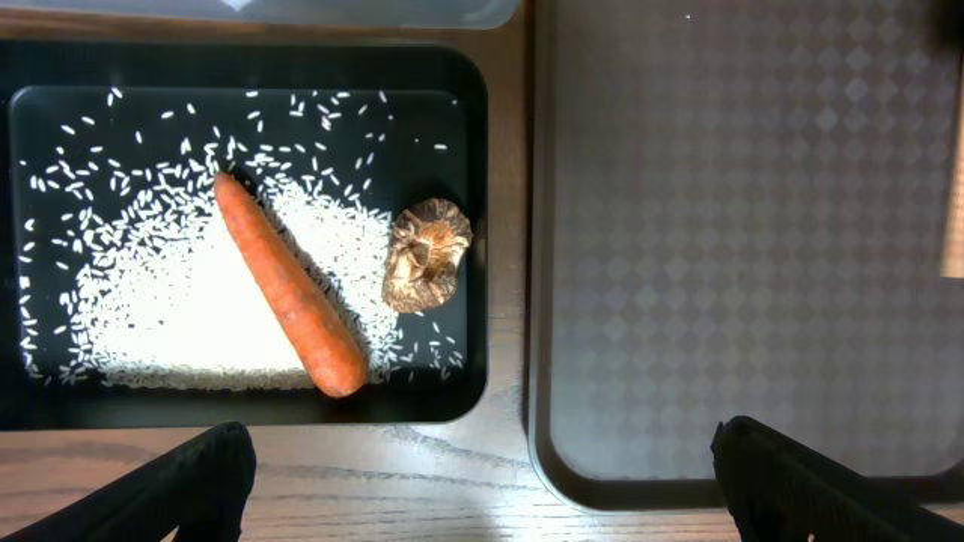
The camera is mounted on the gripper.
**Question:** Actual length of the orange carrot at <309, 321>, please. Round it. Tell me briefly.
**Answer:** around 14 cm

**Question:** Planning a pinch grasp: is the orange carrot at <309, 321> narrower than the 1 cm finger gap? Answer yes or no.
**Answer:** No

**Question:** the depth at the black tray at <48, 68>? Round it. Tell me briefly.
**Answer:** About 25 cm.

